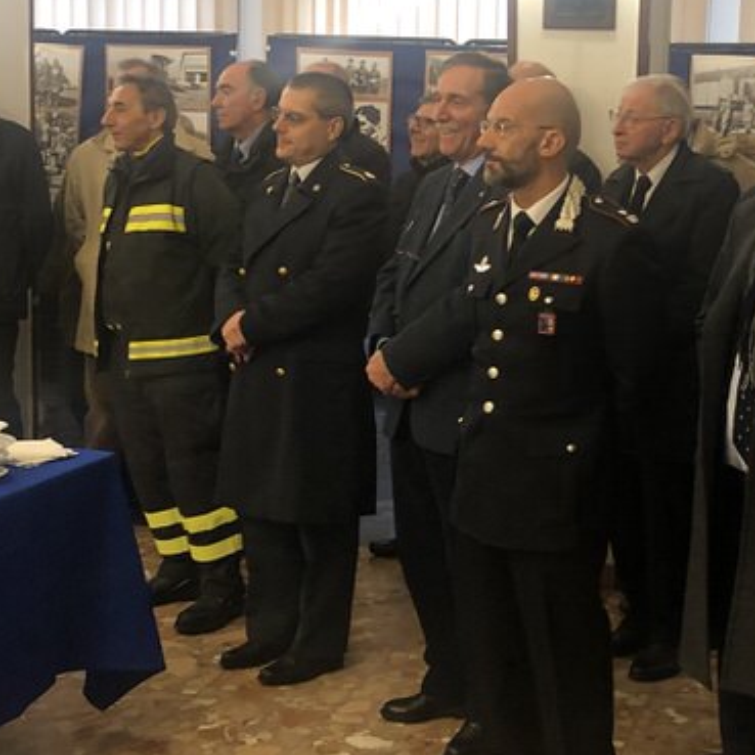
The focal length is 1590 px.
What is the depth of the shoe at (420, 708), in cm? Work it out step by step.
Edge pixels: (379, 717), (458, 705)
True size across the view ≈ 21.6 cm
Apparent size = sqrt((458 - 379)^2 + (717 - 705)^2) = 80 px
Depth = focal length * true size / apparent size = 1590 * 21.6 / 80 = 429.3 cm
